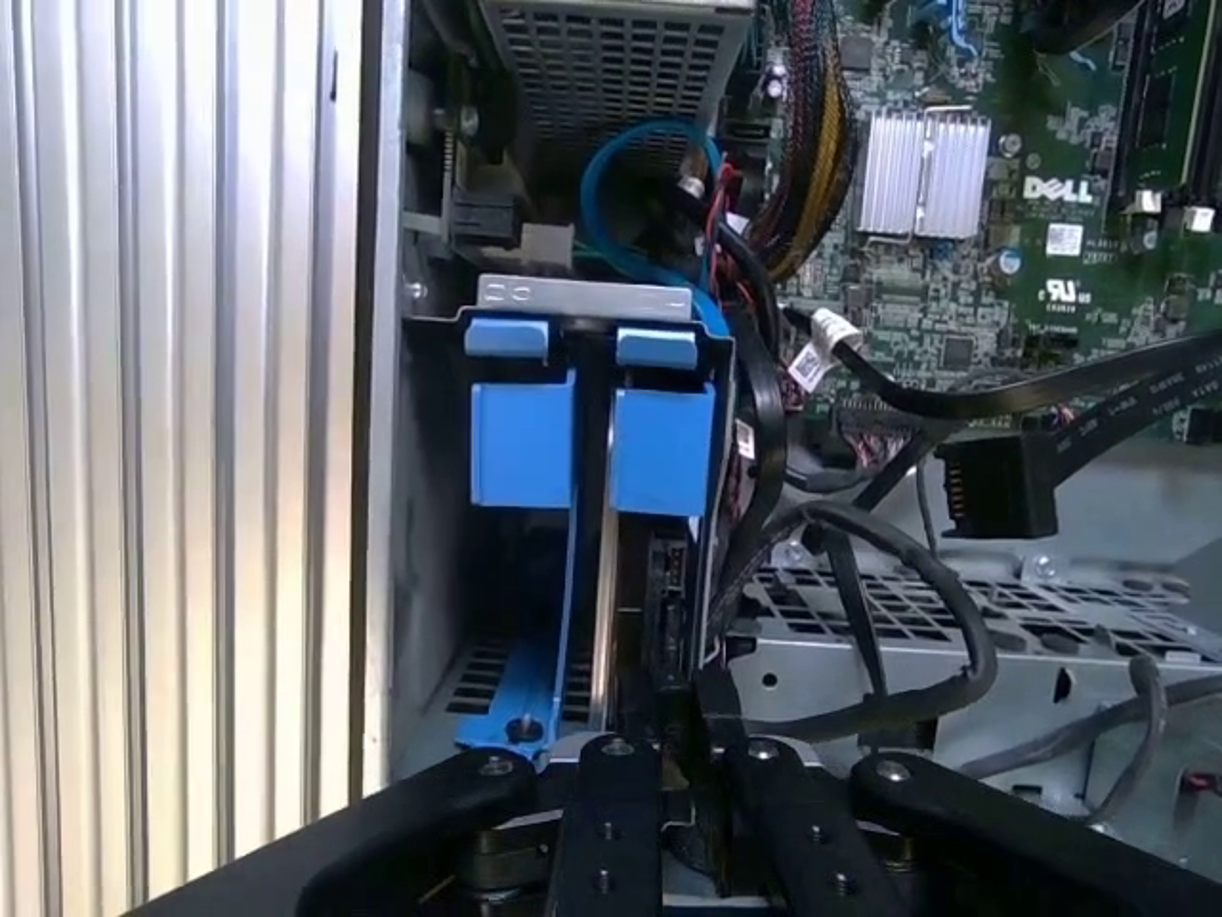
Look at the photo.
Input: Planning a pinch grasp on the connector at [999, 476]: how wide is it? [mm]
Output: 14 mm.
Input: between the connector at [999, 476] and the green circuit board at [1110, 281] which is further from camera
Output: The green circuit board.
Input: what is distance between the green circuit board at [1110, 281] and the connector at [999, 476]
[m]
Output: 0.241 m.
